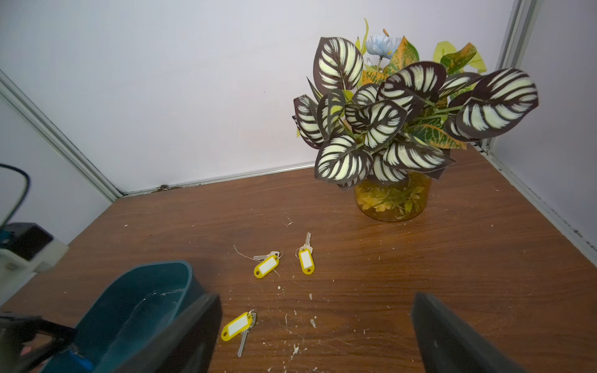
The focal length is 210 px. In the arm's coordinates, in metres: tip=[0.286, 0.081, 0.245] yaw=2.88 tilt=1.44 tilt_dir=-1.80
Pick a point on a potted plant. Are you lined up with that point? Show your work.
Potted plant: pixel (384, 121)
Spot straight below the gripper: below the image
Gap right in the image ≈ 0.074 m
Gap up in the image ≈ 0.156 m
Image right, in the arm's axes = (cos(yaw), sin(yaw)) = (cos(2.88), sin(2.88)) = (-0.966, 0.259)
Image up, in the arm's axes = (-sin(yaw), cos(yaw)) = (-0.259, -0.966)
Move = gap right × image right + gap up × image up = 0.074 × (-0.966, 0.259) + 0.156 × (-0.259, -0.966) = (-0.112, -0.132) m
New position = tip + move = (0.286, 0.081) + (-0.112, -0.132) = (0.174, -0.051) m
Length of the move = √((-0.112)² + (-0.132)²) = 0.173 m
Lined up (within 0.02 m)? 0.173 ≥ 0.02, so no
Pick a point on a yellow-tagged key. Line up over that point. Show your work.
Yellow-tagged key: pixel (270, 263)
Spot straight below the gripper: below the image
Gap right in the image ≈ -0.132 m
Gap up in the image ≈ 0.200 m
Image right, in the arm's axes = (cos(yaw), sin(yaw)) = (cos(2.88), sin(2.88)) = (-0.966, 0.259)
Image up, in the arm's axes = (-sin(yaw), cos(yaw)) = (-0.259, -0.966)
Move = gap right × image right + gap up × image up = -0.132 × (-0.966, 0.259) + 0.200 × (-0.259, -0.966) = (0.076, -0.227) m
New position = tip + move = (0.286, 0.081) + (0.076, -0.227) = (0.362, -0.146) m
Length of the move = √(0.076² + (-0.227)²) = 0.239 m
Already lined up (within 0.02 m)? 0.239 ≥ 0.02, so no
